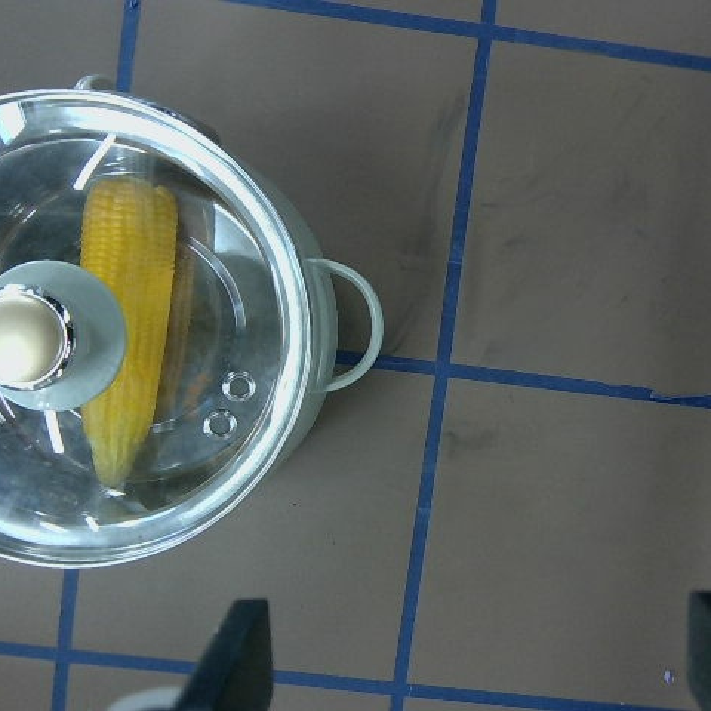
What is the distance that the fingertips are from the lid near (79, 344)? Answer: My estimate: 8.7 inches.
